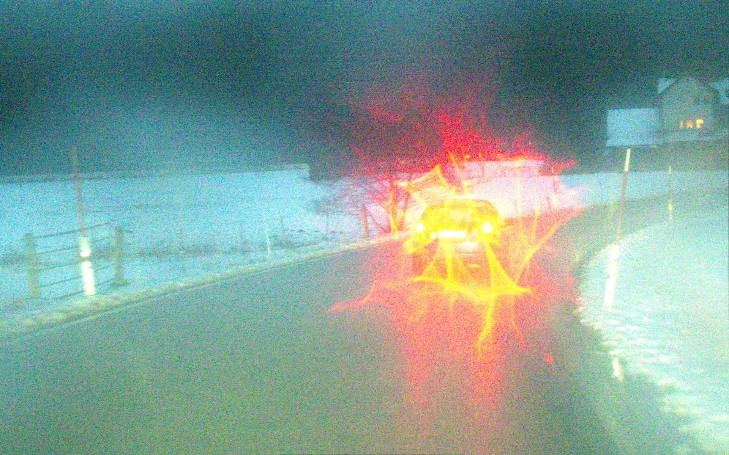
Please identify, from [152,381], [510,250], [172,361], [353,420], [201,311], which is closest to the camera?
[353,420]

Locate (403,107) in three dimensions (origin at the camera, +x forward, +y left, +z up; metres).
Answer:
(68.16, -2.16, 6.03)

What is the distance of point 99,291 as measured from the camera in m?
19.0

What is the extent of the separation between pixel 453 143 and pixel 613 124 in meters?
48.2

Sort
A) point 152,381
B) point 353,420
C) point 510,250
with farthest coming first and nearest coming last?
point 510,250, point 152,381, point 353,420

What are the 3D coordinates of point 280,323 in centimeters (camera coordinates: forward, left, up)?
(1595, 100, -123)

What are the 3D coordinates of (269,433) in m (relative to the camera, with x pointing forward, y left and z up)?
(8.61, 0.62, -1.39)

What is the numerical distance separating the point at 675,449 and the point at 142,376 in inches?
187

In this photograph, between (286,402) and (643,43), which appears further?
(643,43)

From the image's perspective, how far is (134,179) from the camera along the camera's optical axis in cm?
1896

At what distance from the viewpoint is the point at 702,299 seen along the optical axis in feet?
63.9

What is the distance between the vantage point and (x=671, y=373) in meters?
12.0

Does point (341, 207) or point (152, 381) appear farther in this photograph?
point (341, 207)

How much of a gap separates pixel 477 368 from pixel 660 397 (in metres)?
1.93

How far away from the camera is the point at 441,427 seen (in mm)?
9096

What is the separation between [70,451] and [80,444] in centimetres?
20

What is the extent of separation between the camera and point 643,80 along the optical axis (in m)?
17.6

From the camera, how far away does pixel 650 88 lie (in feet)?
57.9

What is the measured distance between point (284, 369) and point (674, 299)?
10.1 m

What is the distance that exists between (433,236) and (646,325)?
27.2 ft

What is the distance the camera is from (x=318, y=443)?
8397mm

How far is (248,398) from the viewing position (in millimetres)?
10155

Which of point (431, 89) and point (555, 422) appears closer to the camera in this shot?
point (555, 422)
